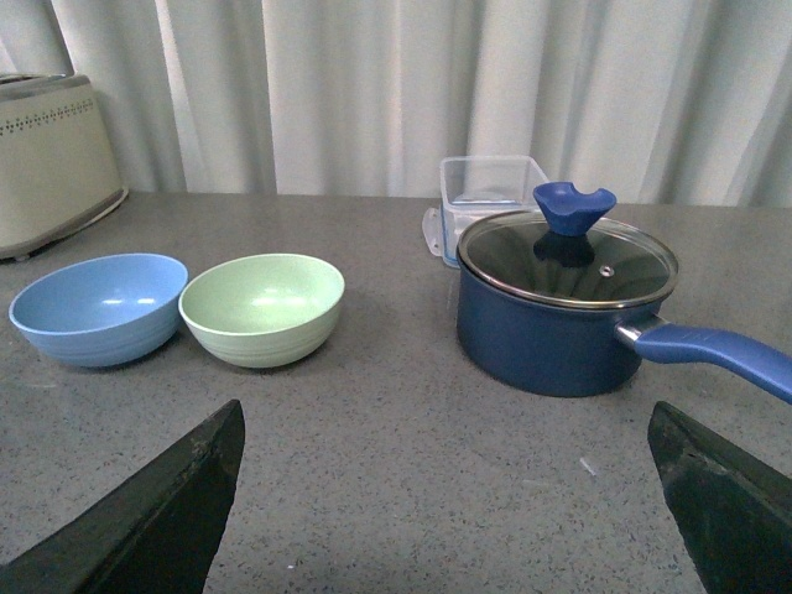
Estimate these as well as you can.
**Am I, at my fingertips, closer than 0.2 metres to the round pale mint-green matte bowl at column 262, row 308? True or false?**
false

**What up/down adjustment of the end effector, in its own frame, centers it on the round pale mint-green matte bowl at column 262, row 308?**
down: 0.168 metres

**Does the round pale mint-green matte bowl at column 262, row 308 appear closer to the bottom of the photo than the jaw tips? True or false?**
false

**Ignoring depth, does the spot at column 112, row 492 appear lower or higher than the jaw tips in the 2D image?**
lower

